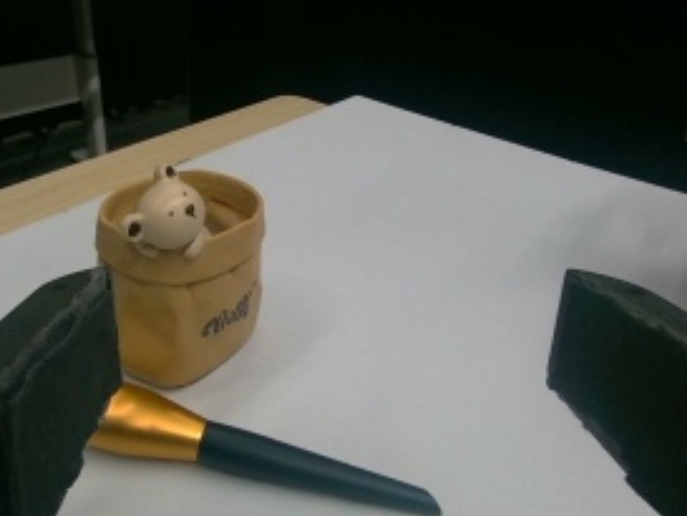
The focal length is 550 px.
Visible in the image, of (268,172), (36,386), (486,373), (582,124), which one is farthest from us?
(582,124)

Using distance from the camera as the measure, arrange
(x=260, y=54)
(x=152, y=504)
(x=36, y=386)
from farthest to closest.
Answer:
(x=260, y=54)
(x=152, y=504)
(x=36, y=386)

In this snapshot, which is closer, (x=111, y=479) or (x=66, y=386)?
(x=66, y=386)

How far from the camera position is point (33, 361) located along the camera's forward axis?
0.197 ft

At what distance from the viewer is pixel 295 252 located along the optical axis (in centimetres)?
36.5

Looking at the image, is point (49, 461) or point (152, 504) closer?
point (49, 461)

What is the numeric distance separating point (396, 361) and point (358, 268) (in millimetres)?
84

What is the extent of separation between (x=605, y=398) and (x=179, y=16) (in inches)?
102.01

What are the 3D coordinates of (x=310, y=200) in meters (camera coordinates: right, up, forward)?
(-0.027, 0.045, 0.429)

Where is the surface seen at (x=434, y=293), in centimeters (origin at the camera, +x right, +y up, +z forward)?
(5.5, -2.2, 35.0)

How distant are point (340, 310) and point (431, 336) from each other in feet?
0.17

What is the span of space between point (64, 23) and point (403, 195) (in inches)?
71.63

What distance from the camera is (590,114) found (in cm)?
71.6

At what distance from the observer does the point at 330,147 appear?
20.36 inches

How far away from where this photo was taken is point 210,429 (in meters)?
0.22

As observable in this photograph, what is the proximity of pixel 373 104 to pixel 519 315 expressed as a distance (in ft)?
1.20

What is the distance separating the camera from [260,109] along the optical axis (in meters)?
0.64

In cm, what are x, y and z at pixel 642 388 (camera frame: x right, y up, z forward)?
(3.8, -1.7, 7.3)

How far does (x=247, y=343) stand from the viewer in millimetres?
288

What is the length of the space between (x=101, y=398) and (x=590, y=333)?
73mm

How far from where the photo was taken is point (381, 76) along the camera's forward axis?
0.92 m

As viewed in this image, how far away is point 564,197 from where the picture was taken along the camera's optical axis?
0.49 meters

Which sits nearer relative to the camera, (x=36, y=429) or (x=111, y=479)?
(x=36, y=429)
